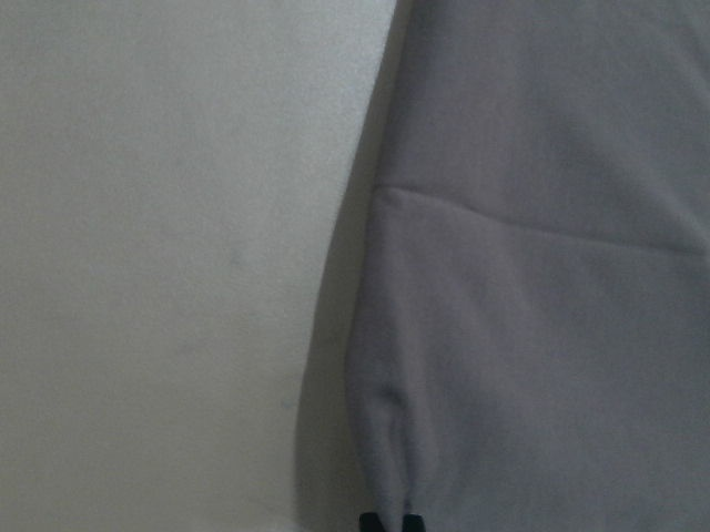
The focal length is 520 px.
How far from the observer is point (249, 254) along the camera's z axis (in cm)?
15.7

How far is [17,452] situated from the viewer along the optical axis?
0.437ft

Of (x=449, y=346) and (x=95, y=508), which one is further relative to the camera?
(x=449, y=346)

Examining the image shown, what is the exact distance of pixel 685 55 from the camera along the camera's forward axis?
0.227 metres

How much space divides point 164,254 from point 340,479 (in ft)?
0.290

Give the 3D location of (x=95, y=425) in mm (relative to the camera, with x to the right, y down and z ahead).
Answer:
(-71, 43, 140)

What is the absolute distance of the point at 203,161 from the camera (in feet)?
0.502

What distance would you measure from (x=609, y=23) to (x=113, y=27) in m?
0.188

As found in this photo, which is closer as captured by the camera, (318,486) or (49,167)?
(49,167)

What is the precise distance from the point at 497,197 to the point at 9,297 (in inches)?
6.07

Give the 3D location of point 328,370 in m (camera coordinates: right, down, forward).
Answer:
(-0.008, 0.032, 0.164)

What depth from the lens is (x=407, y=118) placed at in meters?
0.174

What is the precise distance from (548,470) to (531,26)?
0.165 metres

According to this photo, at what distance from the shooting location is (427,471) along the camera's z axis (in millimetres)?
162

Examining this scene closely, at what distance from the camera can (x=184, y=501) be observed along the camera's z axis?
0.484ft

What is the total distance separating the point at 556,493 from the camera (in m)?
0.186

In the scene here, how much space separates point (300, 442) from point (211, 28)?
0.425 ft

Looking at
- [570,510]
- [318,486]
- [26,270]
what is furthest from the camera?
[570,510]

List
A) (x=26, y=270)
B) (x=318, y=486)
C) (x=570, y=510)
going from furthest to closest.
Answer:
(x=570, y=510), (x=318, y=486), (x=26, y=270)

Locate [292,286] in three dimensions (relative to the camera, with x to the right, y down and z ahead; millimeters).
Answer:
(-20, 5, 161)

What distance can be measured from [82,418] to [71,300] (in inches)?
1.26

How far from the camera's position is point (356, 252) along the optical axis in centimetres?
16.9

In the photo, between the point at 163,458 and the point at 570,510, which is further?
the point at 570,510
